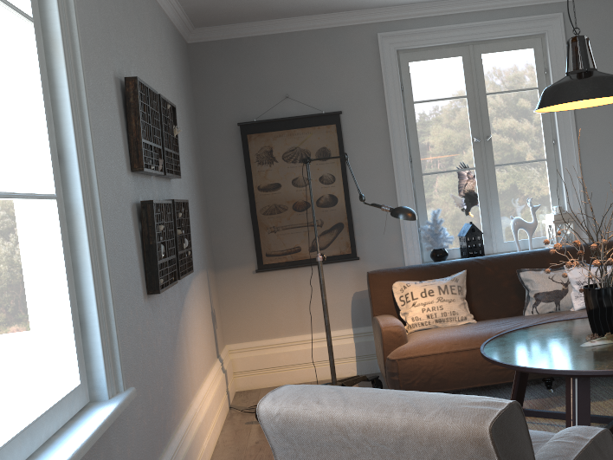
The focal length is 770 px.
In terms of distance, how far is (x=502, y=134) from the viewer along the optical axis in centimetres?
588

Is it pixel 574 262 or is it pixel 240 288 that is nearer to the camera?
pixel 574 262

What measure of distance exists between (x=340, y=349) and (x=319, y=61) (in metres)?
2.19

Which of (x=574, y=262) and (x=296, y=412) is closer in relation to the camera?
(x=296, y=412)

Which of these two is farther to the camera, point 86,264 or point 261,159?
point 261,159

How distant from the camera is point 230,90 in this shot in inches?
229

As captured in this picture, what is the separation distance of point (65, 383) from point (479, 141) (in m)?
4.06

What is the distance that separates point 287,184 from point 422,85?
1286mm

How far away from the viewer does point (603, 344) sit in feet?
12.1

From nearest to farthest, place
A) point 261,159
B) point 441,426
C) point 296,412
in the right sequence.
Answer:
point 441,426
point 296,412
point 261,159

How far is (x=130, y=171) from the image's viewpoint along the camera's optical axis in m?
3.38

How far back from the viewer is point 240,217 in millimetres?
5853

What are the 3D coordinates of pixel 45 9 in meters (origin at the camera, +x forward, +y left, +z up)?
(2.54, 0.85, 0.72)

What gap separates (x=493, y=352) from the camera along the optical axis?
3.83 m

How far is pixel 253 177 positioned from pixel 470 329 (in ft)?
6.70

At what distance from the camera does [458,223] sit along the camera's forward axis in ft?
19.4

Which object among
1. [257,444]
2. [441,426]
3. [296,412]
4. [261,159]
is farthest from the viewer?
[261,159]

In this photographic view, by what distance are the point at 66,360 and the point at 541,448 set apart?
1.54 metres

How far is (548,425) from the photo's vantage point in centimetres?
404

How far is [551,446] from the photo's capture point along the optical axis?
2251 millimetres

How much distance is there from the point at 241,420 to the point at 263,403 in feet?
9.29

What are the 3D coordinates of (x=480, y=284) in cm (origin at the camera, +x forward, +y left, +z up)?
(523, -119, -37)

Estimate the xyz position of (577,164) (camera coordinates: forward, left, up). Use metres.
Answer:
(5.80, -2.09, 0.51)
